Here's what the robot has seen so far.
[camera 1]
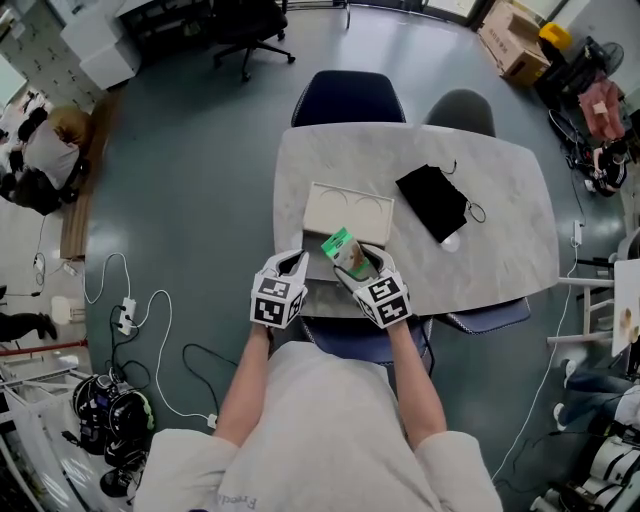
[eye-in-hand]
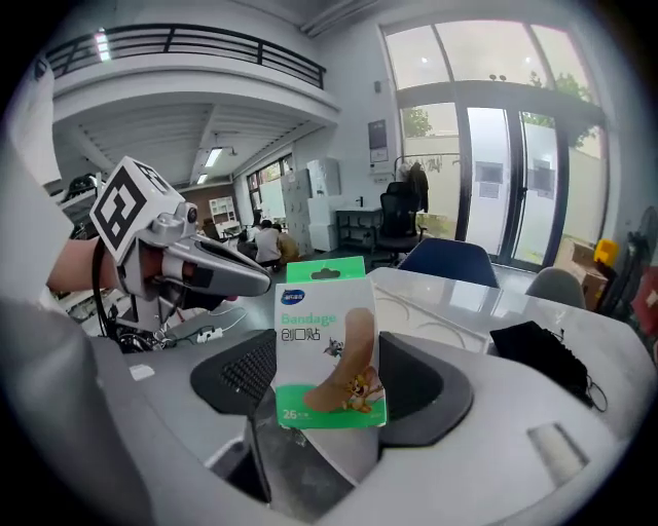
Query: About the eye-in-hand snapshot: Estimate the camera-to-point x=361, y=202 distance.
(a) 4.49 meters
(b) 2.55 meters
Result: (b) 2.55 meters
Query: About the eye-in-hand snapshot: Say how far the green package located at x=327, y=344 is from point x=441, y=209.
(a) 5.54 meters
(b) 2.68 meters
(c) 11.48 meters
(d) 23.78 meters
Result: (b) 2.68 meters
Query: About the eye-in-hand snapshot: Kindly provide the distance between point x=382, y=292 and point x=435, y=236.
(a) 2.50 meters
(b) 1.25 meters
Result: (a) 2.50 meters
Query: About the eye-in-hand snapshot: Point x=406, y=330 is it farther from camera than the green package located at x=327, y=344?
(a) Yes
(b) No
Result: (a) Yes
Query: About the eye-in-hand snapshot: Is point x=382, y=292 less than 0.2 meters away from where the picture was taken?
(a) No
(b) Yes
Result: (a) No
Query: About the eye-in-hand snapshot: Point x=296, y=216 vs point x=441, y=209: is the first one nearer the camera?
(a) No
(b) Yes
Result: (a) No
